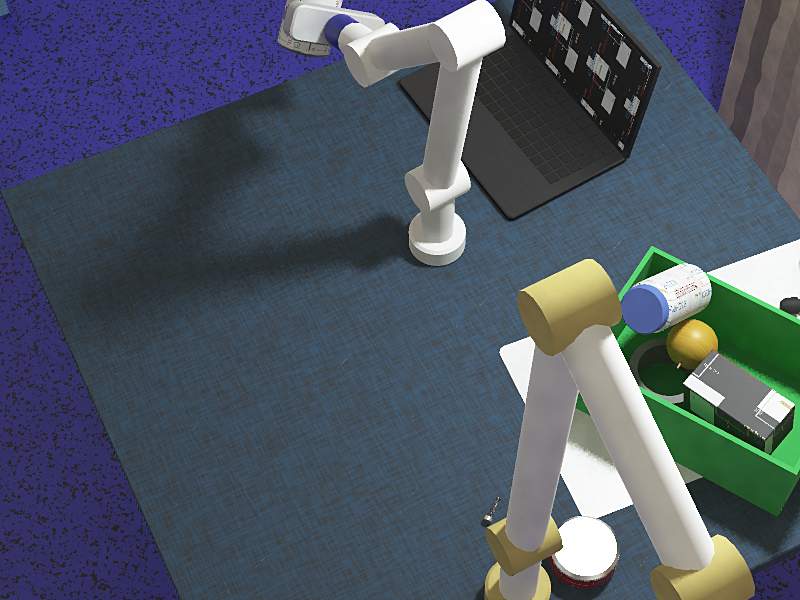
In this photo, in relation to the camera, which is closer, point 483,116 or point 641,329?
point 641,329

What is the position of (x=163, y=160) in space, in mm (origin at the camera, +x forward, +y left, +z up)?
(2291, 343, 203)

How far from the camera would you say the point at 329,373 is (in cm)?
209.8

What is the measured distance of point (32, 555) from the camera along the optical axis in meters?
2.702

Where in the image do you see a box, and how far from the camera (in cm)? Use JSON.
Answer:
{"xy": [738, 403], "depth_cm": 191.9}

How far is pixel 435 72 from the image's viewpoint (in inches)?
92.76

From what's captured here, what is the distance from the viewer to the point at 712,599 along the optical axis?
1322 mm

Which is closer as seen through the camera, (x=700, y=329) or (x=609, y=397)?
(x=609, y=397)

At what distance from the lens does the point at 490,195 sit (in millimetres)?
2237

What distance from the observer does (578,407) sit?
2058 millimetres

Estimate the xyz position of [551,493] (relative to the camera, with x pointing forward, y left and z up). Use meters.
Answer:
(1.624, -0.156, -0.199)

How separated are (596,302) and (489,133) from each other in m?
1.024

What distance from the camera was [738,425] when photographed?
191.7 cm

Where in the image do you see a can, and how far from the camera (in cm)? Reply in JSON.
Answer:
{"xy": [585, 552], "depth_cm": 191.9}

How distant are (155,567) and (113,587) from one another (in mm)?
77

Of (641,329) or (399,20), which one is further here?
(399,20)

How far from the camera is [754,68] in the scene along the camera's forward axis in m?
2.856

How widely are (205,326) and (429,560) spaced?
1.493 feet

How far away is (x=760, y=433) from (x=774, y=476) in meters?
0.057
